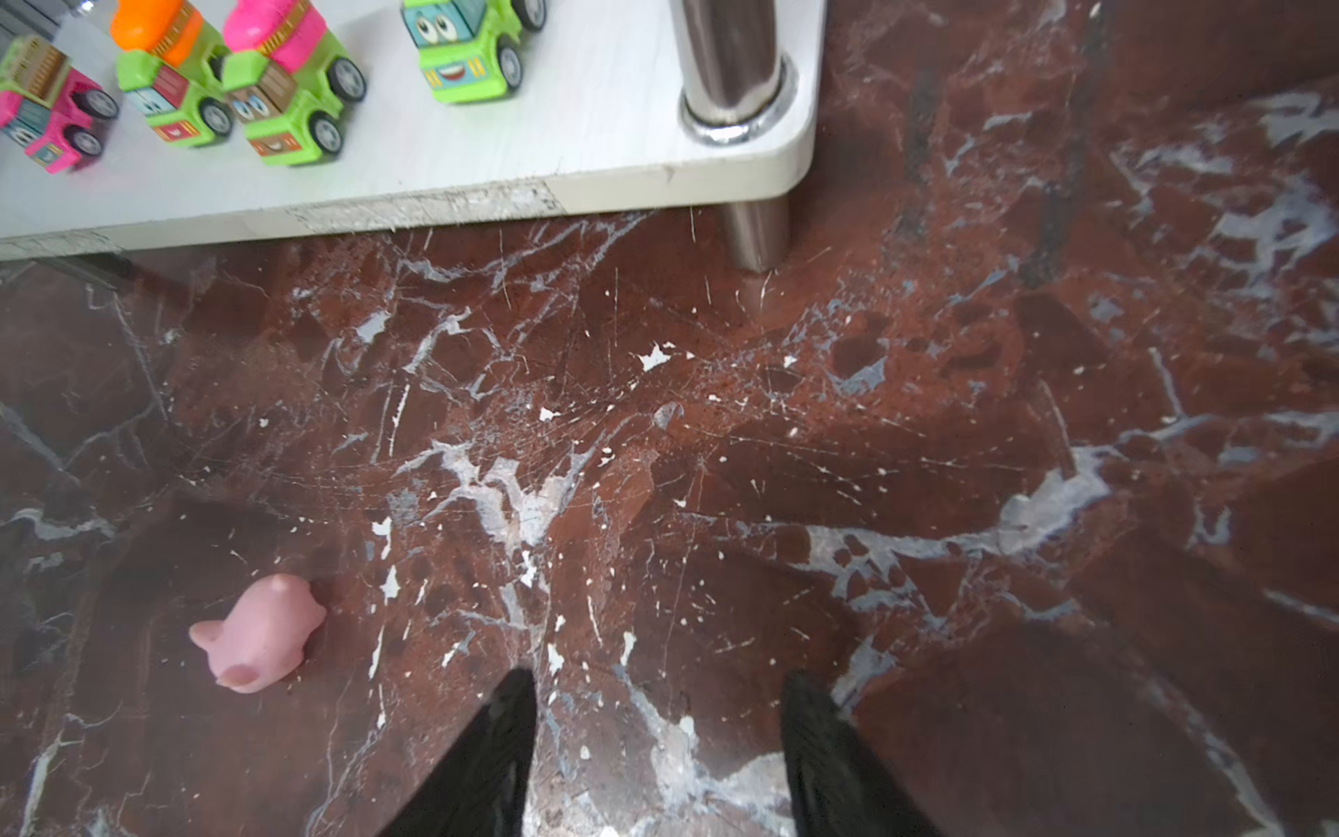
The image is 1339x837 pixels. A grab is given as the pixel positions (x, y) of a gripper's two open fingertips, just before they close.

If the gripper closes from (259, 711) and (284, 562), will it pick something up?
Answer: Yes

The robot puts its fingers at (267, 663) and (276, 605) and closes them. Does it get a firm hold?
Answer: No

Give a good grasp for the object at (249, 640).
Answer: [[260, 565], [308, 710]]

